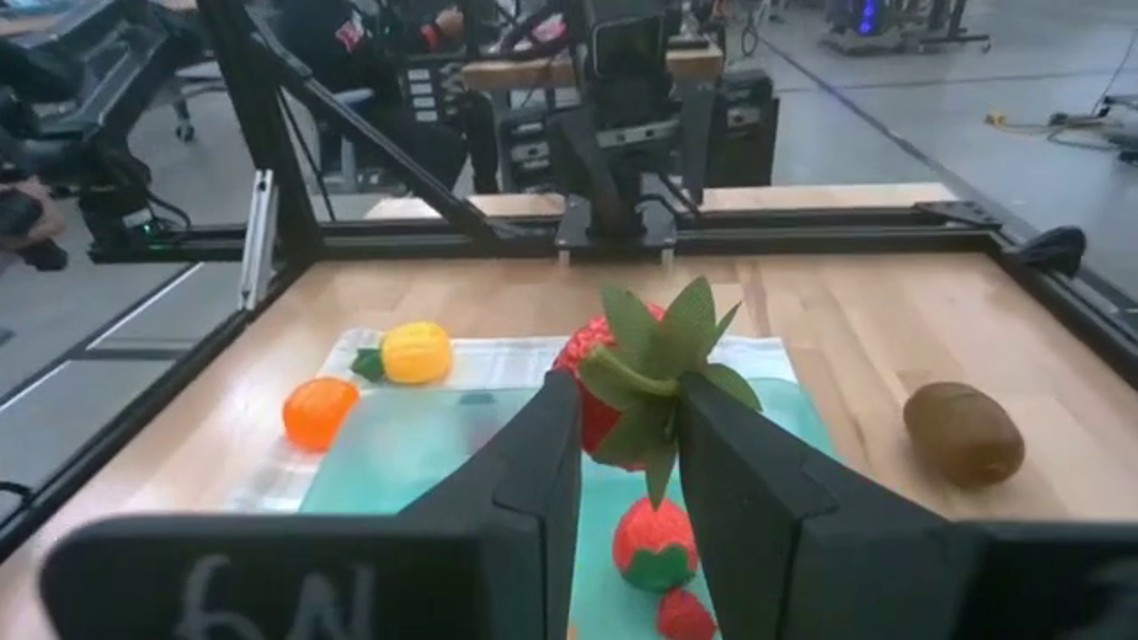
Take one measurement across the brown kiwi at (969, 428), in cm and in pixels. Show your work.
Physical size ≈ 4.9 cm
Opposite edges: (932, 465), (995, 403)
Size in pixels = √((995 - 932)² + (465 - 403)²) = 88 px
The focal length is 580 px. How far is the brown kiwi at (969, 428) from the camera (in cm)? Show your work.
Depth = focal length × physical size / size in pixels = 580 × 4.9 / 88 = 32.3 cm
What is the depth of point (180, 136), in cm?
419.3
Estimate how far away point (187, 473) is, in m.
0.392
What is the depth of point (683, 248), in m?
0.605
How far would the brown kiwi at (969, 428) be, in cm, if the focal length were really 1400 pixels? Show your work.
Depth = focal length × physical size / size in pixels = 1400 × 4.9 / 88 = 78.0 cm
